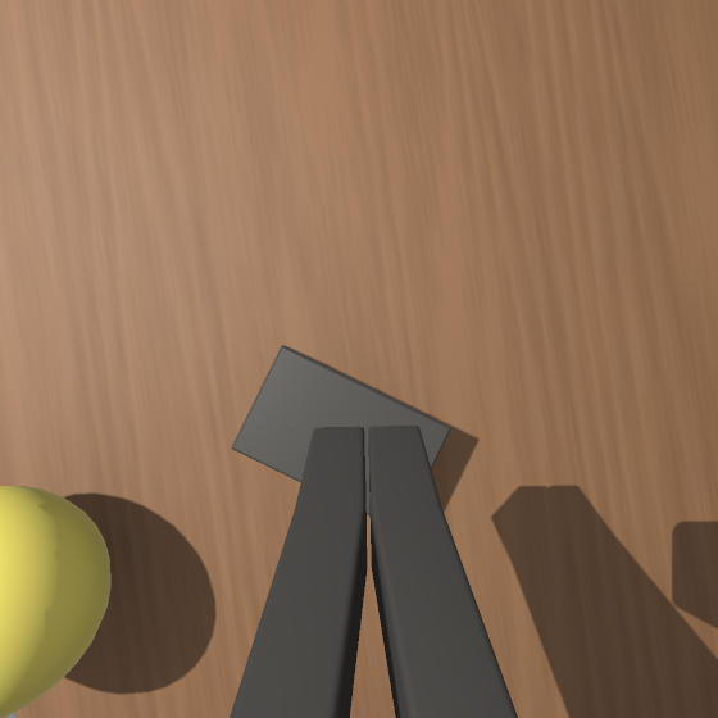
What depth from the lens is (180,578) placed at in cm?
18.6

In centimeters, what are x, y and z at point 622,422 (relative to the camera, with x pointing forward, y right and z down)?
(19.0, 10.2, 2.4)

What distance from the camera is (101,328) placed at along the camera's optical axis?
0.611 feet

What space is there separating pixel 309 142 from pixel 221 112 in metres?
0.04

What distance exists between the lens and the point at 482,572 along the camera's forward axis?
0.616 ft

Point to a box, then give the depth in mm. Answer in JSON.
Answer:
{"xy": [321, 403], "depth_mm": 167}

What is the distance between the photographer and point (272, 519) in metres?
0.19

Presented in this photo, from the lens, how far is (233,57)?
189 millimetres

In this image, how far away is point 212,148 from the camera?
0.617 ft

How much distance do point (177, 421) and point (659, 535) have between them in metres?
0.19

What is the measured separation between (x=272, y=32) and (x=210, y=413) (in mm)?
148

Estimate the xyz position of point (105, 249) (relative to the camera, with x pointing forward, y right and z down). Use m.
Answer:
(0.187, -0.096, -0.042)

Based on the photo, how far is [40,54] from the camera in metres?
0.19

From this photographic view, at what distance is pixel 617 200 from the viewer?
19.1 cm

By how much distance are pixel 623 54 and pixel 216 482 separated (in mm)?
228
